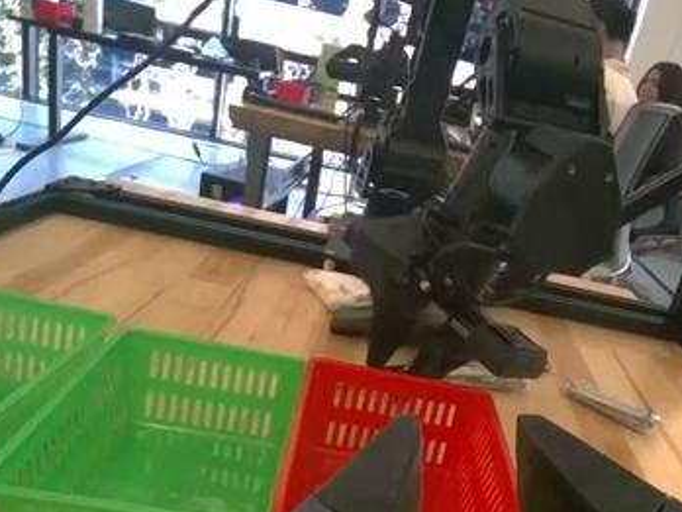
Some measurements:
From where the picture was taken, the red bin at pixel (357, 397) is about 39 centimetres away.
The horizontal offset in the image from the tool tip to the red bin at pixel (357, 397) is 5 centimetres to the left.
